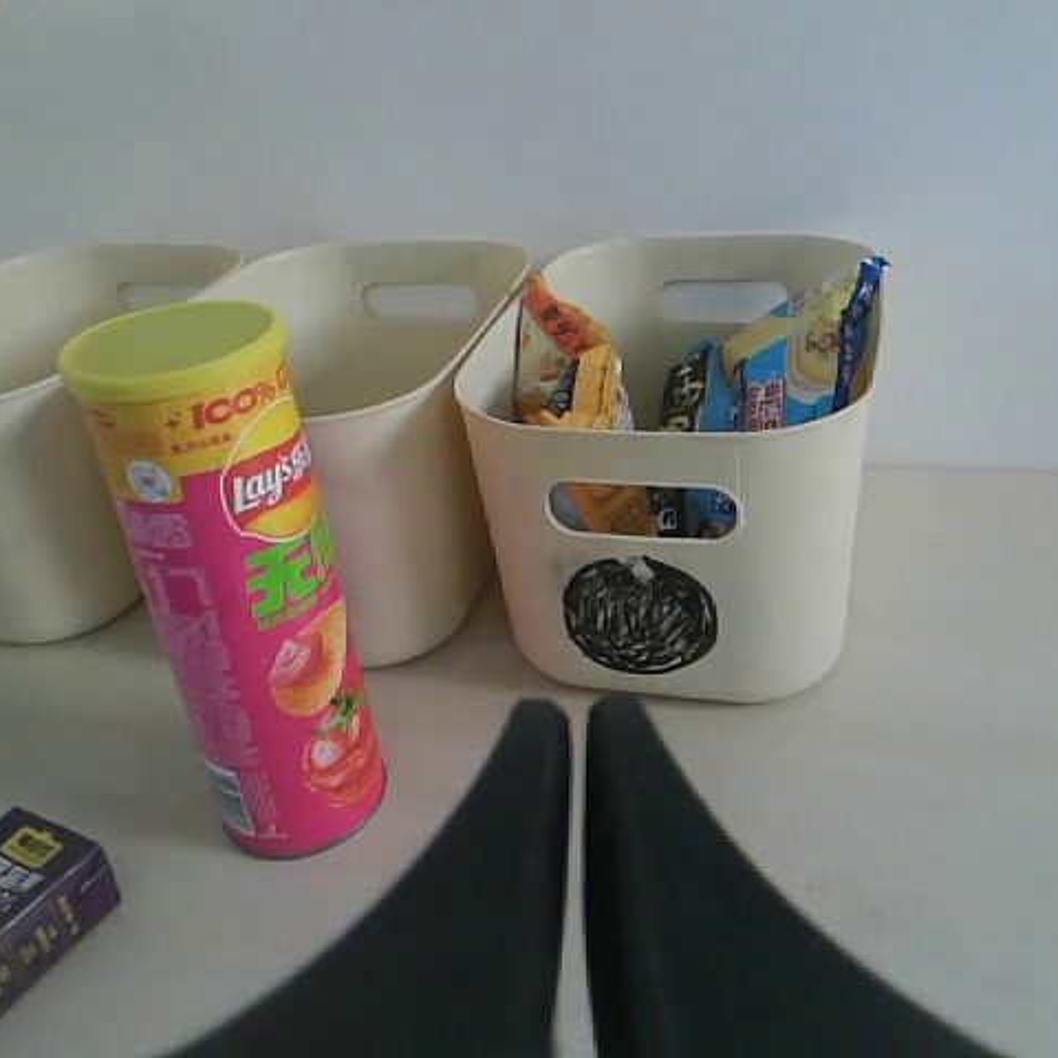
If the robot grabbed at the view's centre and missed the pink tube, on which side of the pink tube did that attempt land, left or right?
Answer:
Right
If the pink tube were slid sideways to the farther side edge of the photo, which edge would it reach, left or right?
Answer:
Right
